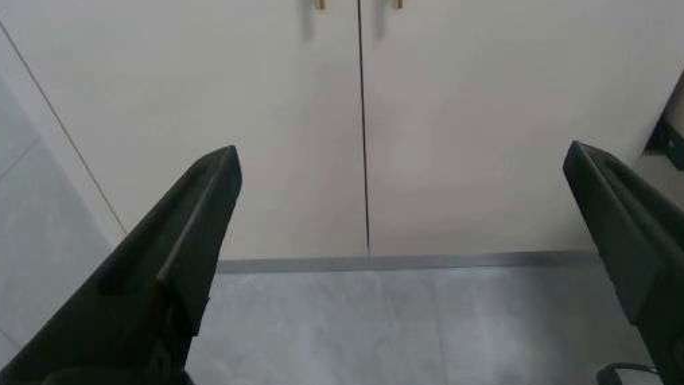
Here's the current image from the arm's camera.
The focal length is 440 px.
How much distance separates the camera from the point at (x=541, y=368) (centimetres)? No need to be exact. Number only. 77
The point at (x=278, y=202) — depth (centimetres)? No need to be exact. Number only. 71
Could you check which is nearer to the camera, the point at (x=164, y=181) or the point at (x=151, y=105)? point at (x=151, y=105)
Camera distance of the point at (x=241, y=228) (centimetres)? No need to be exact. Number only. 75
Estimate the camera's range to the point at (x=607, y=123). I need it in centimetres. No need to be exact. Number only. 60
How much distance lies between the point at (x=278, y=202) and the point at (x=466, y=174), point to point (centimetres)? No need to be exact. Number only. 30
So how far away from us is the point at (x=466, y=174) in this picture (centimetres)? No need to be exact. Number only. 67
